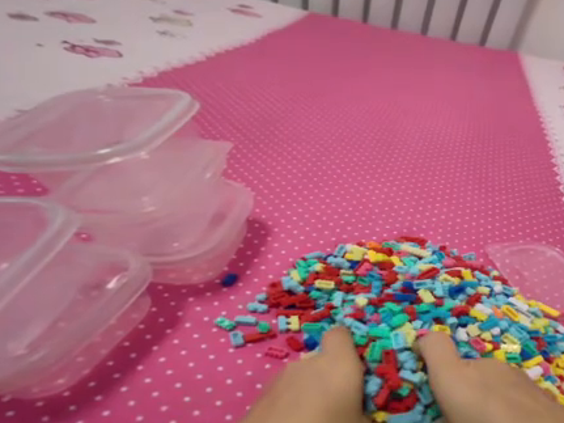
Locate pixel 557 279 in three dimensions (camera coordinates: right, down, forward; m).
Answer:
(0.262, 0.083, 0.342)

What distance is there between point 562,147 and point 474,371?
683 mm

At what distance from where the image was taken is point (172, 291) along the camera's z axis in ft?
1.19

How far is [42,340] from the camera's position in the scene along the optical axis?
30.9cm

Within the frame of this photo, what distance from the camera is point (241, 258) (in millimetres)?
392

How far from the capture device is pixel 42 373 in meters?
0.31

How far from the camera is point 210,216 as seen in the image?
34.7cm

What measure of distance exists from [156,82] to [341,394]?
2.410 feet

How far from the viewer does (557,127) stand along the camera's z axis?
0.76 m

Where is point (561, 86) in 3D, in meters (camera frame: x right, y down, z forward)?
(0.733, -0.464, 1.016)

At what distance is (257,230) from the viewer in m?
0.43

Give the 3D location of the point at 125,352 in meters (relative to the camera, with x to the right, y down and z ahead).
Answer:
(-0.100, 0.125, 0.312)

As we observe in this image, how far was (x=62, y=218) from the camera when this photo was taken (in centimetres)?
27.5

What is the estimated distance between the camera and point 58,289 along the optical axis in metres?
0.31
